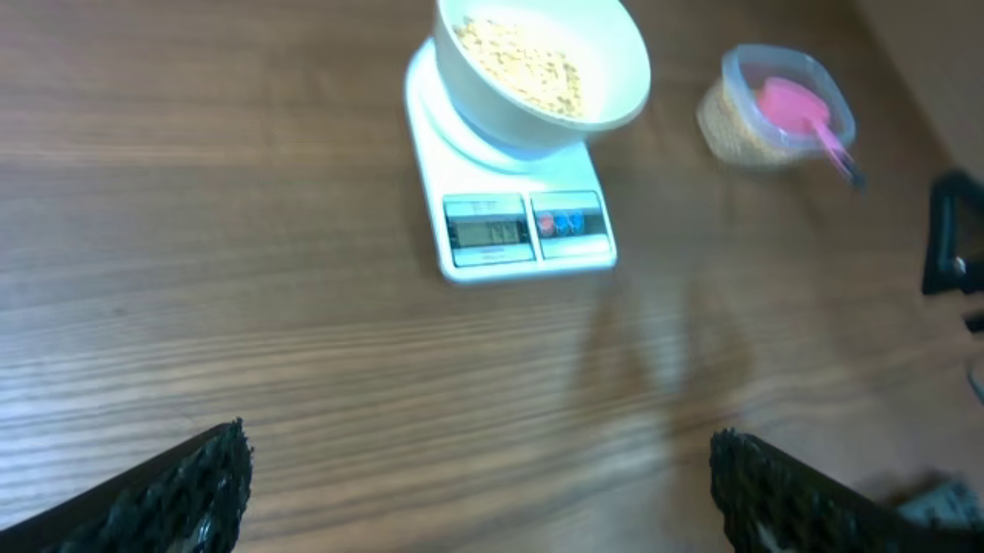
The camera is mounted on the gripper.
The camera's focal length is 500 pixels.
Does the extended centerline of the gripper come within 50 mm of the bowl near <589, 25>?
no

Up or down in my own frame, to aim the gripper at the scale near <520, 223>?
down

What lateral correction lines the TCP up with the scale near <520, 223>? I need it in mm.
right: 20 mm

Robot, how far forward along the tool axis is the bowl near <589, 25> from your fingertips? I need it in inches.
15 in

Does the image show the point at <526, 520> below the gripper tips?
yes

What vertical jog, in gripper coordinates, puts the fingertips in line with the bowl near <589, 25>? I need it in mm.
up: 79 mm

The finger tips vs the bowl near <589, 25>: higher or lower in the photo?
lower

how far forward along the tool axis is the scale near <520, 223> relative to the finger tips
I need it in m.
0.29 m

